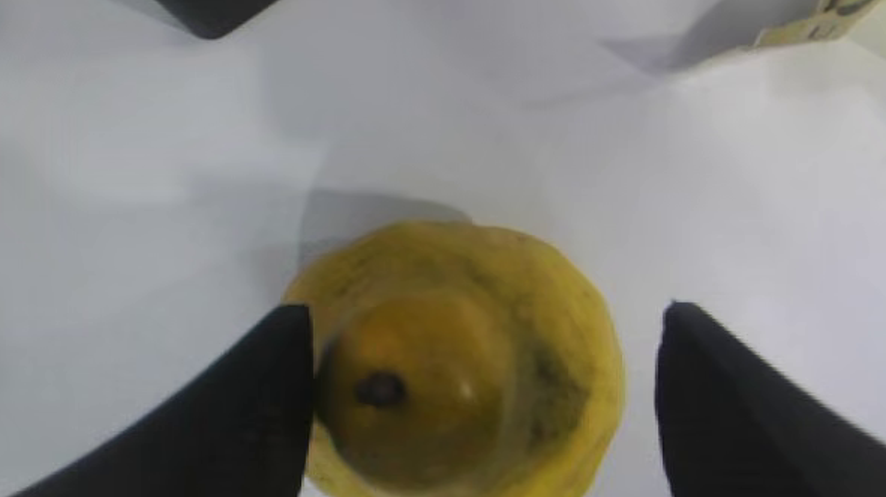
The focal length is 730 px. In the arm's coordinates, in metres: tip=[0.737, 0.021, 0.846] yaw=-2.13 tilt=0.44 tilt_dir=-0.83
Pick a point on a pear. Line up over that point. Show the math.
Pear: at (472, 382)
Going straight down, the gripper lands at: (487, 355)
Error right in the picture: about -0.004 m
Error up in the picture: about -0.001 m
Picture right, in the arm's axes = (cos(yaw), sin(yaw)) = (cos(-2.13), sin(-2.13)) = (-0.531, -0.848)
Picture up, in the arm's axes = (-sin(yaw), cos(yaw)) = (0.848, -0.531)
Move = error right * picture right + error up * picture up = -0.004 * (-0.531, -0.848) + (-0.001) * (0.848, -0.531) = (0.001, 0.004) m
Target = tip + move = (0.737, 0.021) + (0.001, 0.004) = (0.738, 0.025) m
Length of the move = sqrt(0.001^2 + 0.004^2) = 0.004 m
Lined up already (within 0.02 m)? 0.004 < 0.02, so yes
